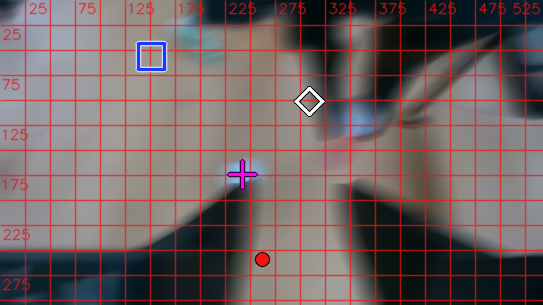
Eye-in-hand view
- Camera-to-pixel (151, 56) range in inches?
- approximately 13.7 inches
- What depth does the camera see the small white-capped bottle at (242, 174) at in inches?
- approximately 9.3 inches
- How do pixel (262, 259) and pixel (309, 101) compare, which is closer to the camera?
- pixel (262, 259)
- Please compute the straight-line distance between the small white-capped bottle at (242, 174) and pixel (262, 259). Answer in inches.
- approximately 3.6 inches
